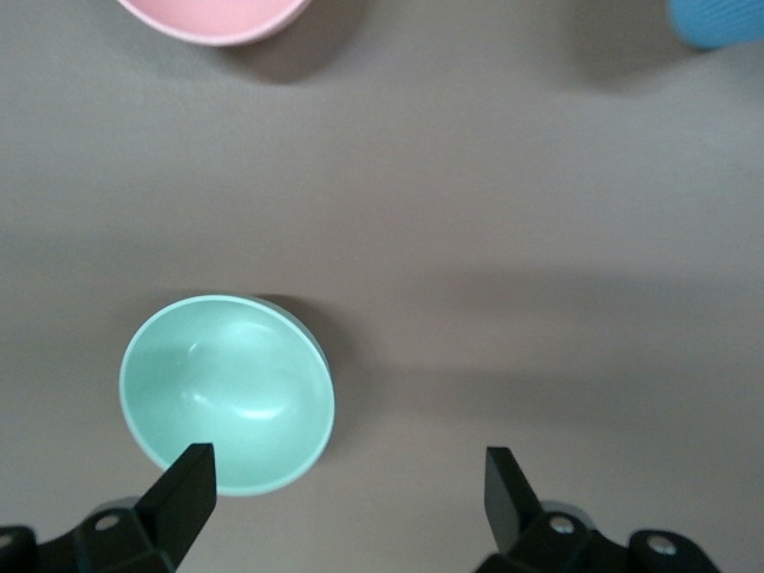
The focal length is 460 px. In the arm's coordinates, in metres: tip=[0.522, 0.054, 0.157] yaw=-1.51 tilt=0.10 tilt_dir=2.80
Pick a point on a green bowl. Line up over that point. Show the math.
Green bowl: pixel (227, 370)
Spot straight below the gripper: (376, 323)
Offset right in the picture ≈ -0.109 m
Offset up in the picture ≈ -0.034 m
Picture right, in the arm's axes = (cos(yaw), sin(yaw)) = (cos(-1.51), sin(-1.51)) = (0.061, -0.998)
Picture up, in the arm's axes = (-sin(yaw), cos(yaw)) = (0.998, 0.061)
Move = offset right * picture right + offset up * picture up = -0.109 * (0.061, -0.998) + (-0.034) * (0.998, 0.061) = (-0.041, 0.107) m
New position = tip + move = (0.522, 0.054) + (-0.041, 0.107) = (0.481, 0.161) m
Distance to move = sqrt((-0.041)^2 + 0.107^2) = 0.115 m
Lined up to begin with (within 0.02 m)? 0.115 >= 0.02, so no
